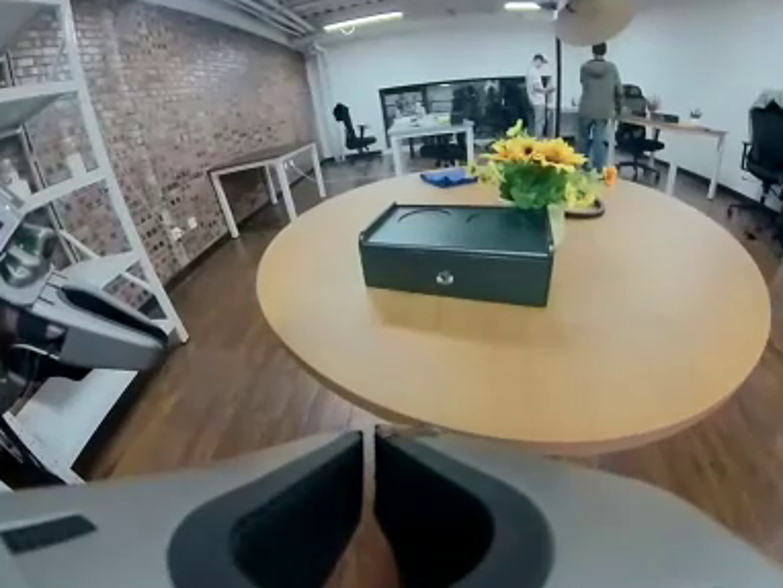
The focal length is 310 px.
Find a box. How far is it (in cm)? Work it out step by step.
Position in the image: (445, 250)
Edge pixels: (359, 245), (551, 259)
Size in the image = √((551 - 359)² + (259 - 245)²) = 193 px
True size ≈ 23.0 cm
Distance = focal length · true size / size in the image = 310 · 23.0 / 193 = 36.9 cm
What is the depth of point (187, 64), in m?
2.396
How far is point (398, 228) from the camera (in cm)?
41.9
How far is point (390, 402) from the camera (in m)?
0.264
